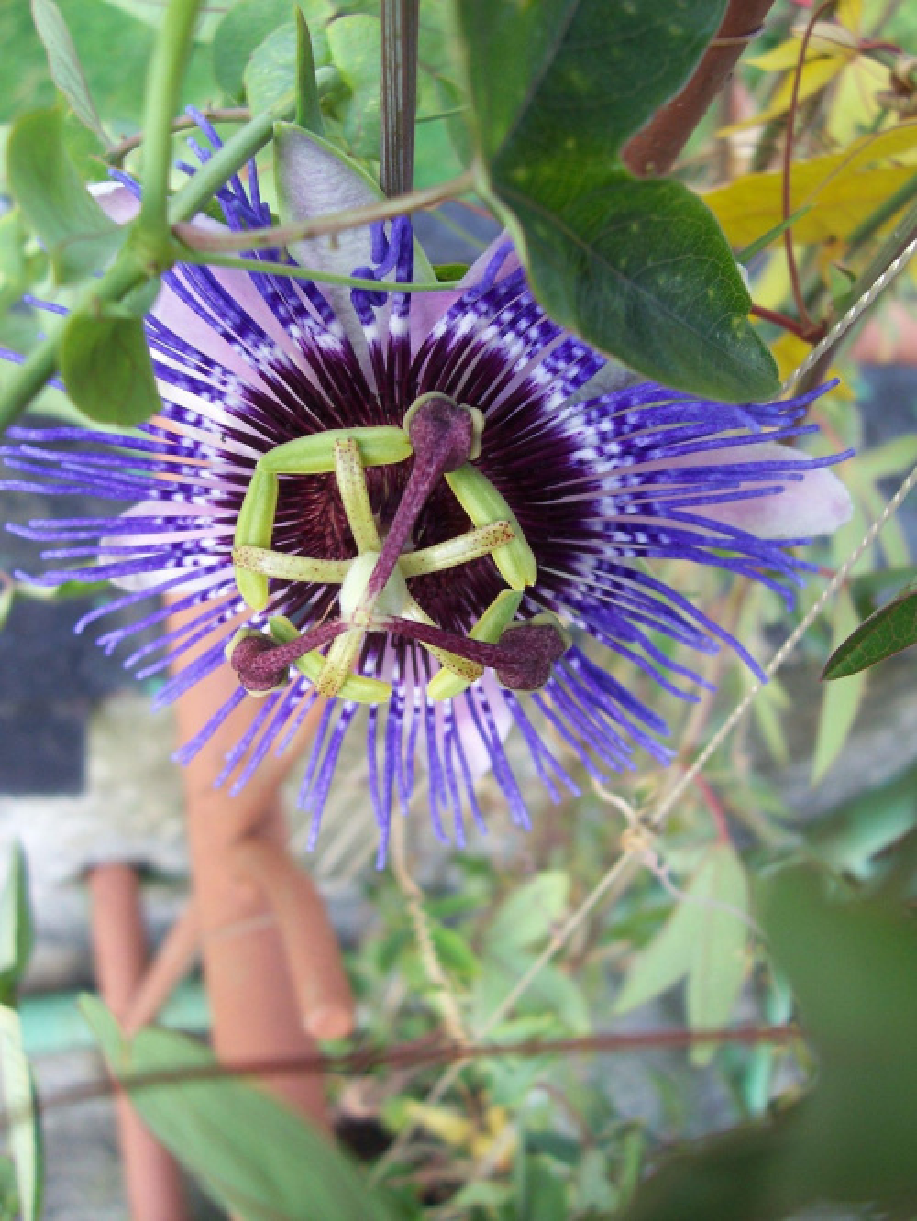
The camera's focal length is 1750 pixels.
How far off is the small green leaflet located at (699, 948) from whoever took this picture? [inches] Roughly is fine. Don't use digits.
eleven inches
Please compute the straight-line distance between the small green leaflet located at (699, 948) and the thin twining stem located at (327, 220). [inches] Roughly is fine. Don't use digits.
seven inches
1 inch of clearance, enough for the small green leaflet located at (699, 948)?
yep
